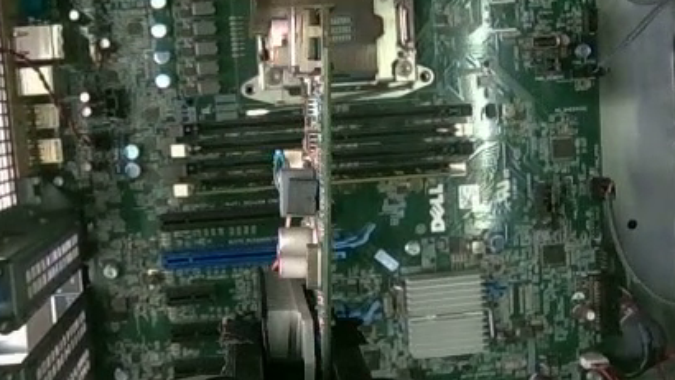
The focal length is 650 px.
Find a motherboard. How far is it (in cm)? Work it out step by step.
Location: (465, 252)
Endpoints: (29, 143), (598, 121)
Apparent span = sqrt((598 - 29)**2 + (143 - 121)**2) = 569 px
True span ~ 30.3 cm
Depth = focal length * true span / apparent span = 650 * 30.3 / 569 = 34.6 cm
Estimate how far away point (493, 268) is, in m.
0.356
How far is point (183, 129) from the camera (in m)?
0.331
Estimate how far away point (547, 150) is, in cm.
35.2
